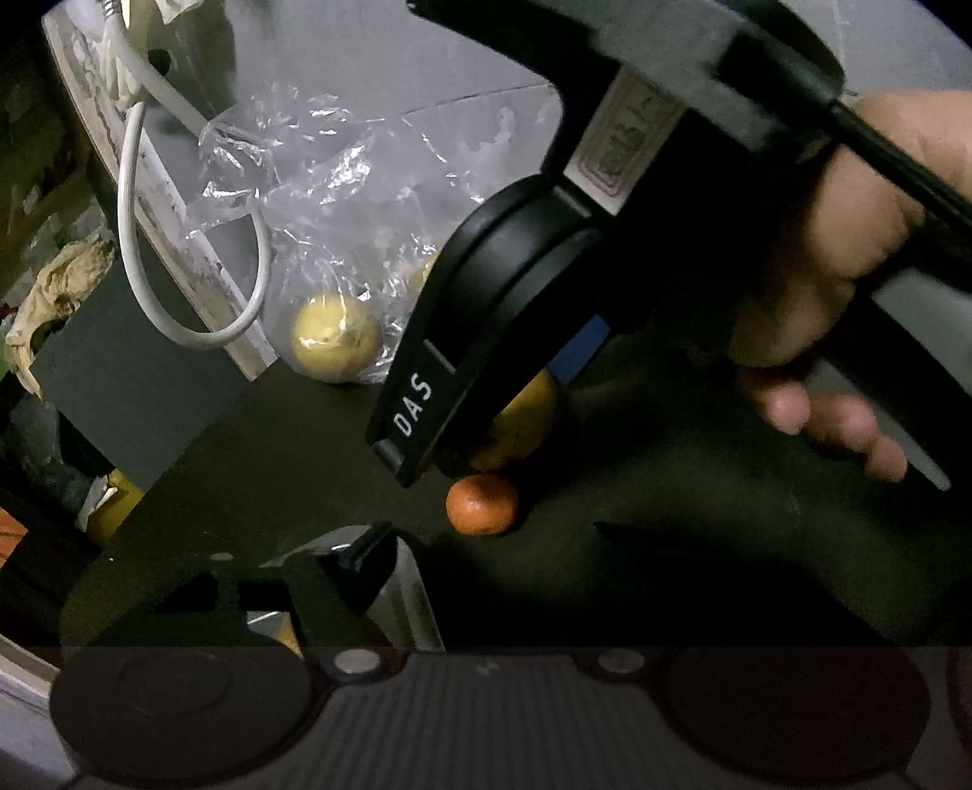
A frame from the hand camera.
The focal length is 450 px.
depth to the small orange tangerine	6.9 in
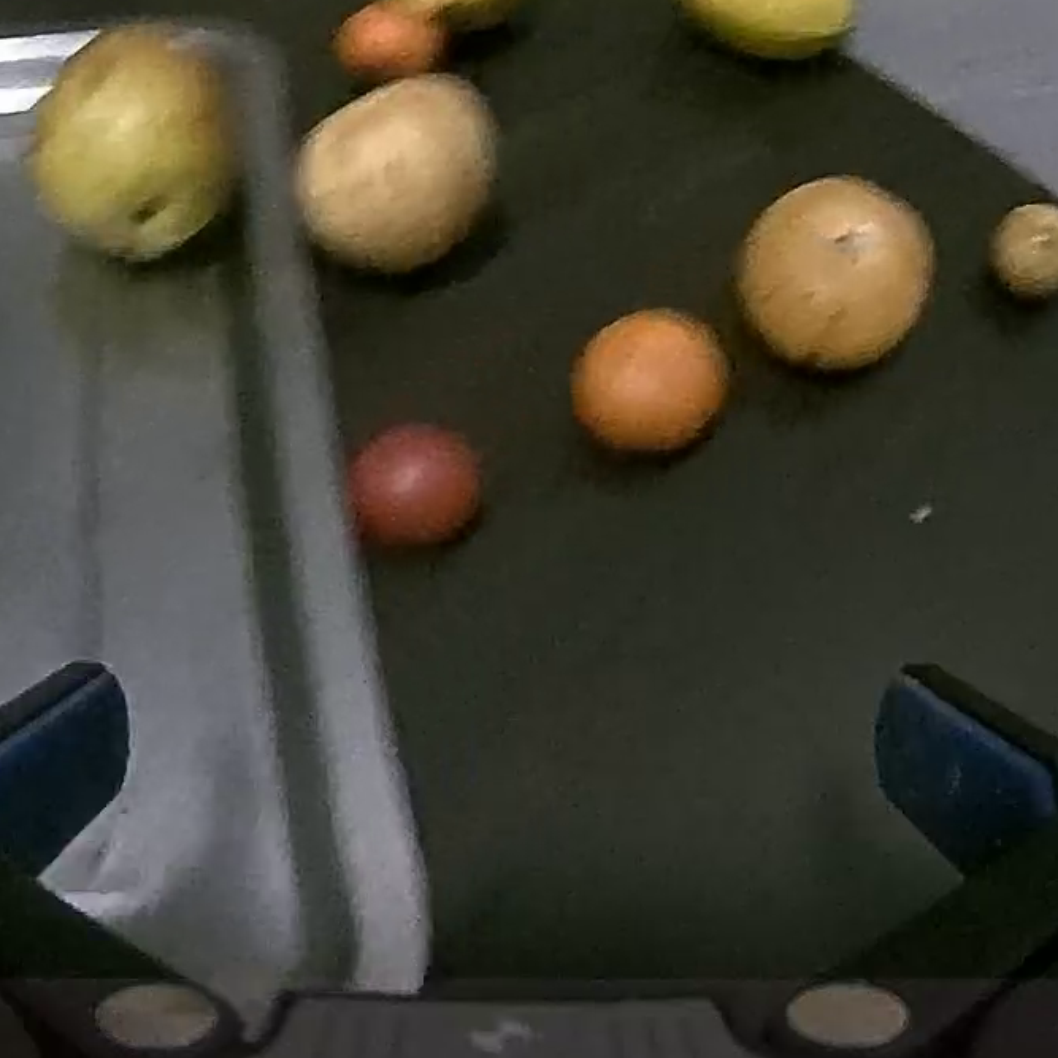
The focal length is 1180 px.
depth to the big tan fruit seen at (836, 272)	10.6 in
